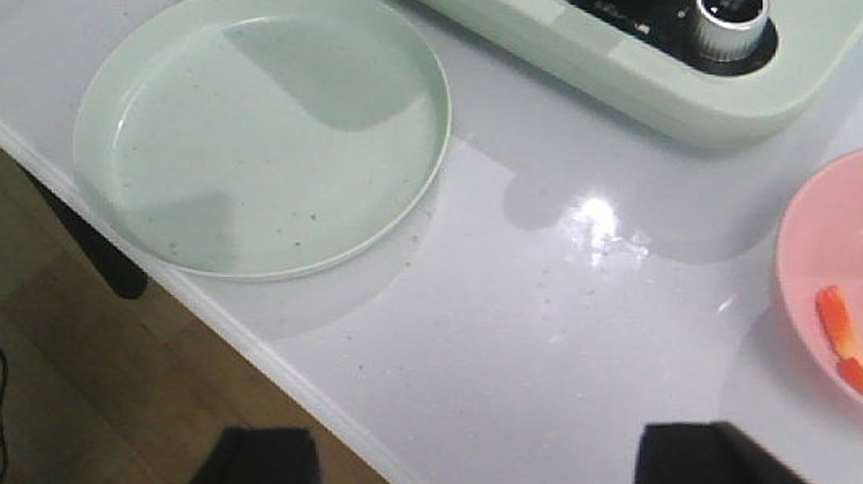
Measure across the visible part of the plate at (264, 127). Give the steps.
Real size ≈ 18.5 cm
Edge pixels: (75, 130), (449, 130)
Apparent size = 449 − 75 = 374 px
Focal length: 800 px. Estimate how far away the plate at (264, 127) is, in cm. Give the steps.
Distance from the camera = focal length × real size / apparent size = 800 × 18.5 / 374 = 39.6 cm
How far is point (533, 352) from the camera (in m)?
0.361
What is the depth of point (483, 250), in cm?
38.5
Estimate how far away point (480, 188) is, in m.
0.401
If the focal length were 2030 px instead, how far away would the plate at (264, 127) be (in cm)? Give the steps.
Distance from the camera = focal length × real size / apparent size = 2030 × 18.5 / 374 = 100.4 cm
